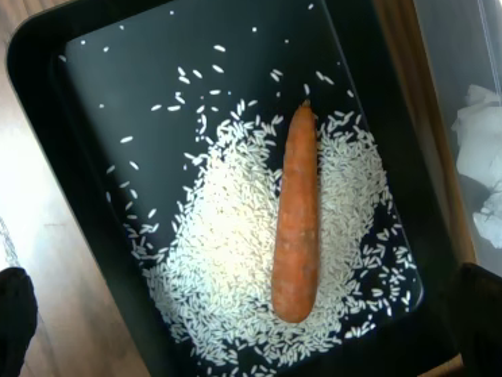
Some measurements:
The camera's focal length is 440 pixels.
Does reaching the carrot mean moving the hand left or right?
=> Right, judging by the image.
